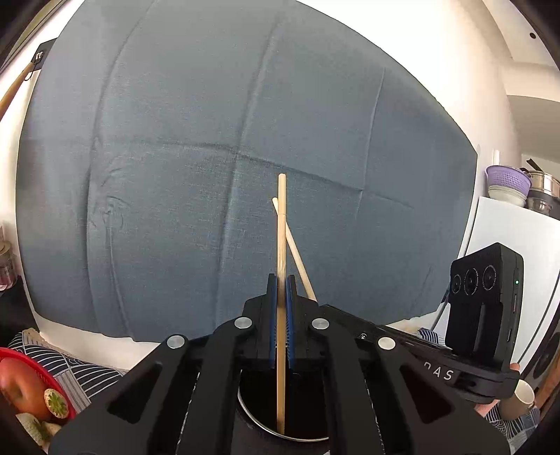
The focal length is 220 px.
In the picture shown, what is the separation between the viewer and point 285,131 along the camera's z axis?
26.5 centimetres

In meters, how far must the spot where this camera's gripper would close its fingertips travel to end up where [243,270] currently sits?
0.17

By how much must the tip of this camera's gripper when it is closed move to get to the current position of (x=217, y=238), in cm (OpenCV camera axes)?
(-7.9, -2.1, 13.8)

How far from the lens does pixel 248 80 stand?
0.756 ft

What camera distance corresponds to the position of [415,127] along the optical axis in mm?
350

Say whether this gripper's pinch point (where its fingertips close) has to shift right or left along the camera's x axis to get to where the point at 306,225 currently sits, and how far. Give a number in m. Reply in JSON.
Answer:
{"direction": "right", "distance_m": 0.040}

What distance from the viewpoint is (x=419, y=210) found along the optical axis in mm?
407

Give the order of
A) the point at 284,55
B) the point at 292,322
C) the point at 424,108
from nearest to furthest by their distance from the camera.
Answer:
the point at 292,322 → the point at 284,55 → the point at 424,108

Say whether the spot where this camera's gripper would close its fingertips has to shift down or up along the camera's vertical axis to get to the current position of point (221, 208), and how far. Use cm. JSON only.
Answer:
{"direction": "up", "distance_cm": 5.9}

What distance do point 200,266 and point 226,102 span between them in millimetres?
214

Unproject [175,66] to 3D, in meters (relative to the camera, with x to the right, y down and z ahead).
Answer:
(-0.130, -0.203, 0.191)

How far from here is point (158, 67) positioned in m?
0.18

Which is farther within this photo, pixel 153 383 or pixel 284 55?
pixel 284 55

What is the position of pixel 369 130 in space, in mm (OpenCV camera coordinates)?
(152, -164, 313)

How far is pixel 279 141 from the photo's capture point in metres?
0.27

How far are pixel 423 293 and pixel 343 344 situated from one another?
24.93 inches

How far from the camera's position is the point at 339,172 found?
30.9 cm

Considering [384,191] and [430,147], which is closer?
[384,191]

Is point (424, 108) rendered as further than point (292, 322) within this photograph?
Yes

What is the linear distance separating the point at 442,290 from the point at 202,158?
2.719 ft

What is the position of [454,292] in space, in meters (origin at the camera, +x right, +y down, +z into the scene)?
(0.161, 0.060, 0.142)

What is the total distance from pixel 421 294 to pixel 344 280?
36.0 centimetres

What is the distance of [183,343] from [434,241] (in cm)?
61.0

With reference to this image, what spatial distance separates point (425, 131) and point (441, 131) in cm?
9.2

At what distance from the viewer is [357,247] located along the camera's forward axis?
0.36m

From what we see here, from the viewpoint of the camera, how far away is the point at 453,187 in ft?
1.51

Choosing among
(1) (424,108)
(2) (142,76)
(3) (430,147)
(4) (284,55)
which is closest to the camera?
(2) (142,76)
